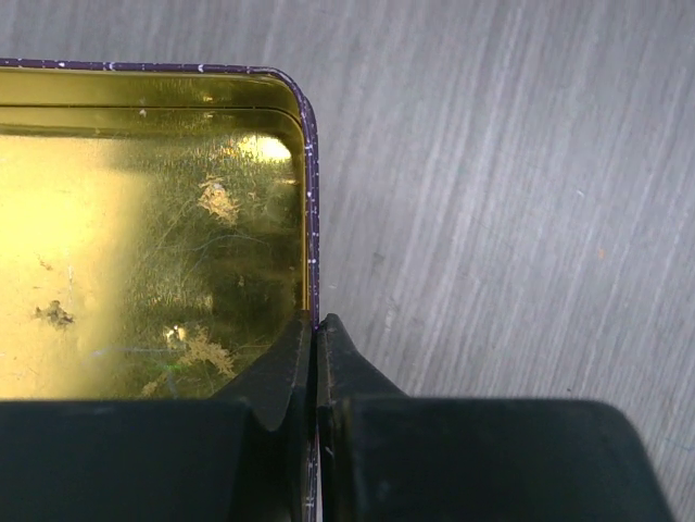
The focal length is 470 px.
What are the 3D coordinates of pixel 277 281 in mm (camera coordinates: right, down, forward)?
(-25, 7, 168)

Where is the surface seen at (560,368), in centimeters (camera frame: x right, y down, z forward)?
(8.6, 4.3, 19.3)

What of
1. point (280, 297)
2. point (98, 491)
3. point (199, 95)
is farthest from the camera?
point (280, 297)

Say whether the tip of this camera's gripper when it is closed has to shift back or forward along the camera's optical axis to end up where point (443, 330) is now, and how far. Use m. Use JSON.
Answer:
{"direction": "forward", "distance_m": 0.040}

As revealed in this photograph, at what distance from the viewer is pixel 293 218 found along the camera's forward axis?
16.4 centimetres

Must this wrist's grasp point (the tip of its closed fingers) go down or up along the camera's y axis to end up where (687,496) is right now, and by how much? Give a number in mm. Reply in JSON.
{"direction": "down", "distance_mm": 78}

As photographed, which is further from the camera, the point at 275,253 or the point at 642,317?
the point at 642,317

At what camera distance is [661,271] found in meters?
0.192

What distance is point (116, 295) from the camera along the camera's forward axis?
0.167 metres

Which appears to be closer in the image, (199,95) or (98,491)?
(98,491)

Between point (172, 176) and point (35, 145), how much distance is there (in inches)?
1.90

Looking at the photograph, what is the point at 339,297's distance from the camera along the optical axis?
0.609 ft

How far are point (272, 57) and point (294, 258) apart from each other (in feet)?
0.254

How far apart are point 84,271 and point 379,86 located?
13.0 centimetres

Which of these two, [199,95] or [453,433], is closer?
[453,433]

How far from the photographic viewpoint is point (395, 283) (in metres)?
0.186

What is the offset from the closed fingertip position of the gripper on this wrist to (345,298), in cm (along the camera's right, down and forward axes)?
(1.0, -0.5, 3.7)

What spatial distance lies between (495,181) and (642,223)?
6.1 centimetres

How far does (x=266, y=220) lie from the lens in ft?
0.540

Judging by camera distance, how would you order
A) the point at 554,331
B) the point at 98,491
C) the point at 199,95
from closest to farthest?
the point at 98,491 → the point at 199,95 → the point at 554,331

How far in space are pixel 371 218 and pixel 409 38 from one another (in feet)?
0.227

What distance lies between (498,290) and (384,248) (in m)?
0.048

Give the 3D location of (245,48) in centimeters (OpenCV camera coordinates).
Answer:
(-3.9, -8.0, 17.6)

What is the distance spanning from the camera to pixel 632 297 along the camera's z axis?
0.630ft

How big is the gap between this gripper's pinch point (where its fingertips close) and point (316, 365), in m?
0.045

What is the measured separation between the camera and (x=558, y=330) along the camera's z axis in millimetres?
191

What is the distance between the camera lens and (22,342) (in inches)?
6.65
